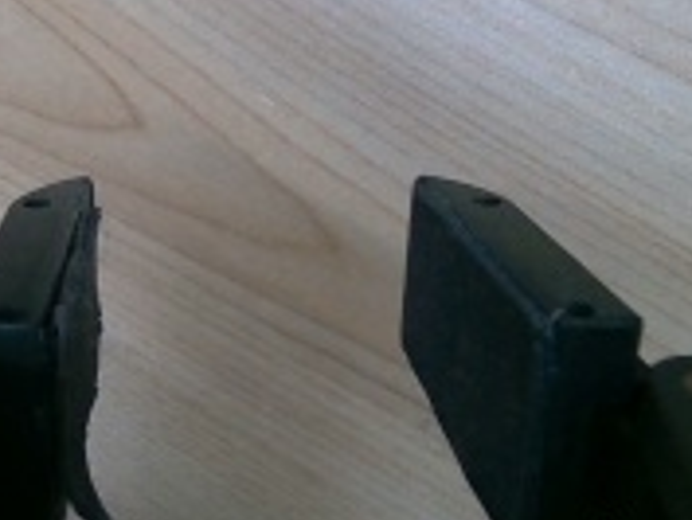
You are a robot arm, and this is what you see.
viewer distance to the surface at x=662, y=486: 7.0 centimetres.
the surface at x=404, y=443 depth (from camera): 15.2 centimetres.
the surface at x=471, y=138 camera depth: 15.1 centimetres.
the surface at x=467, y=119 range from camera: 15.1 centimetres.
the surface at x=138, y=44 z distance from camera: 14.2 centimetres.
